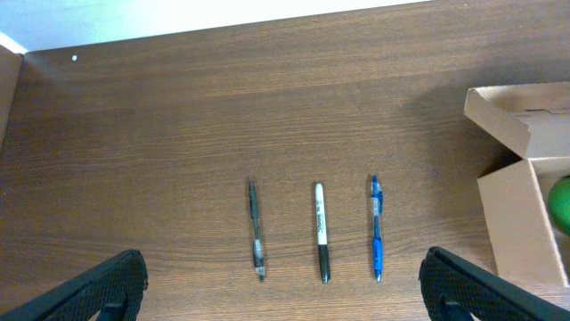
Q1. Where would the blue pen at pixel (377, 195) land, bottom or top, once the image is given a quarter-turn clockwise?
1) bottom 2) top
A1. 1) bottom

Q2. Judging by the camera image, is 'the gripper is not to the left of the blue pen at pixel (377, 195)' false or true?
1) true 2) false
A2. 2) false

